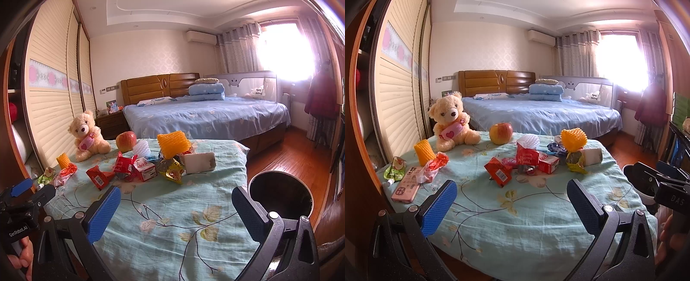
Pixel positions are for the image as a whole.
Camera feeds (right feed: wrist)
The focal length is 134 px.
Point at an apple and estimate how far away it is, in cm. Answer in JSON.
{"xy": [500, 133], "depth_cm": 48.9}
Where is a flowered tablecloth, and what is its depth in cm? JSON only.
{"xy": [517, 218], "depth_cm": 21.6}
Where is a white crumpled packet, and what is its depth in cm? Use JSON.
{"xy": [592, 155], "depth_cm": 34.9}
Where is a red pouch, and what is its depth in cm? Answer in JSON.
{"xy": [527, 155], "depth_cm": 32.7}
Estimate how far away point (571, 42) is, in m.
2.35
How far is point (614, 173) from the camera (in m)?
0.31
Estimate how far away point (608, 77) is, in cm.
203.5
